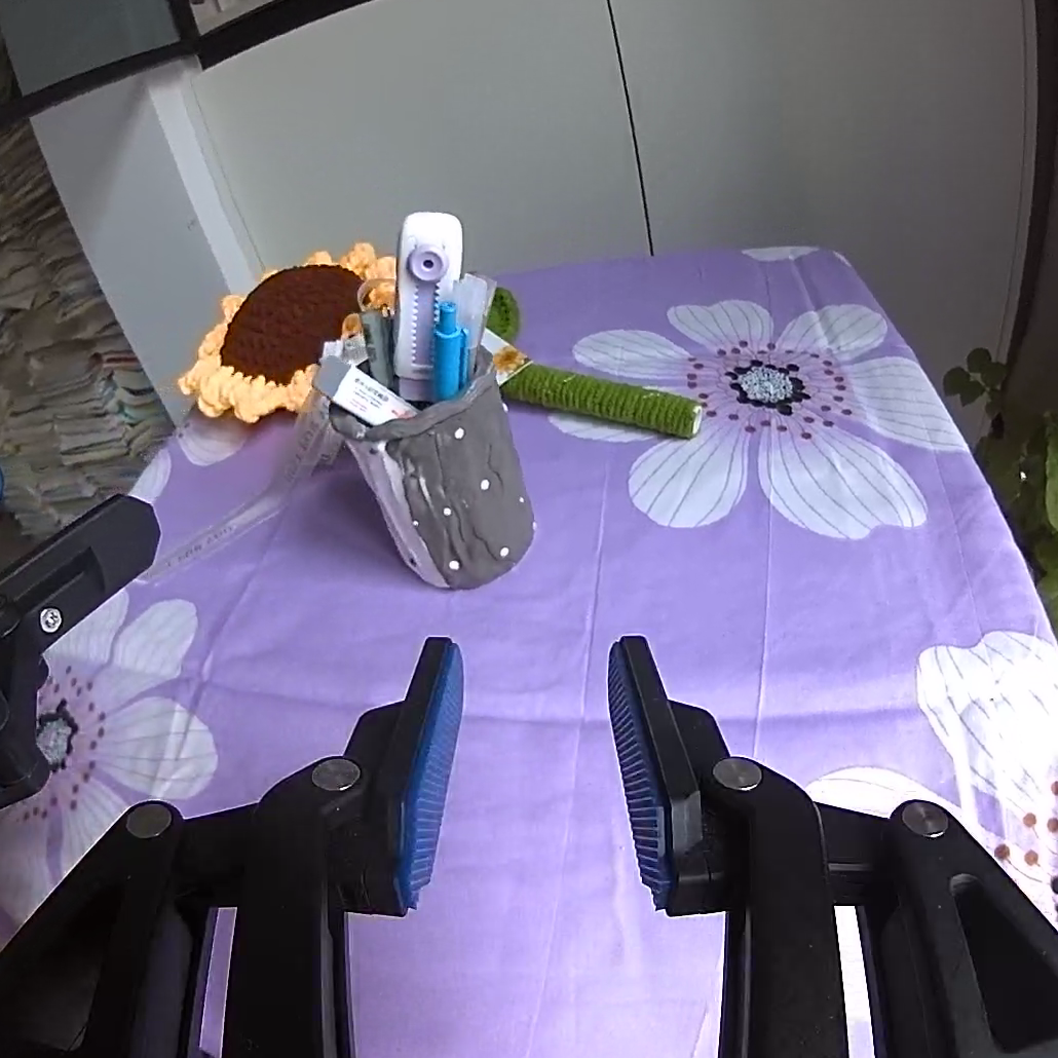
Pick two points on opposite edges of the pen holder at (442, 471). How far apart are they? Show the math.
True span ~ 6.3 cm
Opposite edges: (379, 506), (516, 454)
Apparent span = sqrt((516 - 379)**2 + (506 - 454)**2) = 147 px
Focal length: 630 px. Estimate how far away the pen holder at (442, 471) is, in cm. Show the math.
Distance from the camera = focal length * true span / apparent span = 630 * 6.3 / 147 = 27.0 cm
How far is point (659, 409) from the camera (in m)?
0.34
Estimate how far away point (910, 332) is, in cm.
74.2
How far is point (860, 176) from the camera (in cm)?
61.3
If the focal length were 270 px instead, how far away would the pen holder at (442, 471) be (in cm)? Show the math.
Distance from the camera = focal length * true span / apparent span = 270 * 6.3 / 147 = 11.6 cm
